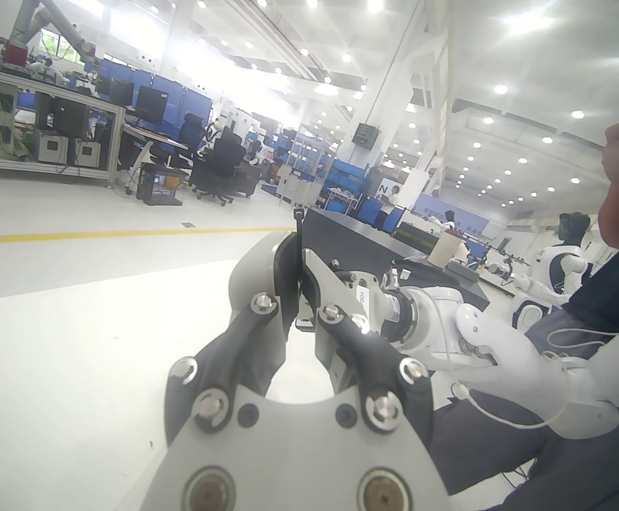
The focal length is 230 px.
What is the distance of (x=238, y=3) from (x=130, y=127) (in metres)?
4.952

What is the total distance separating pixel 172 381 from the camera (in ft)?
0.268

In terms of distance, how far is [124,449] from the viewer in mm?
244

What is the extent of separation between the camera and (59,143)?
7.458 ft

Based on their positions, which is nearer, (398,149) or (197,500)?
(197,500)

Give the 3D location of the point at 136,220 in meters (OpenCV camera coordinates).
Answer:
(-1.694, -0.355, 2.327)

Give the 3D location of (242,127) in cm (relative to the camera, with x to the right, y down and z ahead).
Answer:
(-146.7, -319.4, 570.9)

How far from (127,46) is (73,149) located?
4882 millimetres

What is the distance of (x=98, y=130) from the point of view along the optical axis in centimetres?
264.0

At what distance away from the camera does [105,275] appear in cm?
150.7

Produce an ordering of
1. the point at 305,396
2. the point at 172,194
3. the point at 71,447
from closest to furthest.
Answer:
1. the point at 71,447
2. the point at 305,396
3. the point at 172,194

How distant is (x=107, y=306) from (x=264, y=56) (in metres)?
8.627

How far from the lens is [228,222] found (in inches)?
131.75

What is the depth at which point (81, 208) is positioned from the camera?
212.4 centimetres

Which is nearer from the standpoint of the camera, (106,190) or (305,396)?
(305,396)

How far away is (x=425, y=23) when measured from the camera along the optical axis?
3.789 m

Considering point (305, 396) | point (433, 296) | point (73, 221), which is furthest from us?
point (73, 221)

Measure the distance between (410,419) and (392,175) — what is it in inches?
314.72

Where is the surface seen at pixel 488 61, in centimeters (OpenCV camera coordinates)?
(360.5, -373.3, 405.4)

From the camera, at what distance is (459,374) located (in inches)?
12.50

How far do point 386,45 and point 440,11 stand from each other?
1761mm

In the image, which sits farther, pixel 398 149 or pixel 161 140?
pixel 398 149

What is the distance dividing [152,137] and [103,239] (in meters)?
1.653
